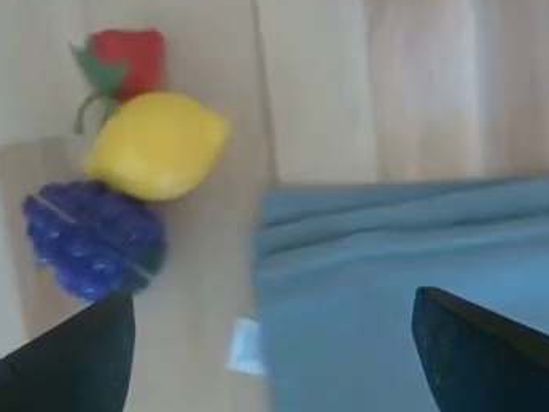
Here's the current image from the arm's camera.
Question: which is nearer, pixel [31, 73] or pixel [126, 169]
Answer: pixel [126, 169]

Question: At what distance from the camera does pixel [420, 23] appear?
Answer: 223 millimetres

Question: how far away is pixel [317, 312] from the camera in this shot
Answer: 223 millimetres

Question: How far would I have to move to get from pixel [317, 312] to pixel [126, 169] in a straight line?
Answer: 100 millimetres

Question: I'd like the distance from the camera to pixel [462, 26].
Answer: 223 millimetres

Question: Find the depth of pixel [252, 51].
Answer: 226 millimetres

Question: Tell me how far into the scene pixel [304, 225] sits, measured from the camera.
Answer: 225 millimetres

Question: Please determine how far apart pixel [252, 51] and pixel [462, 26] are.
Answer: 88 millimetres

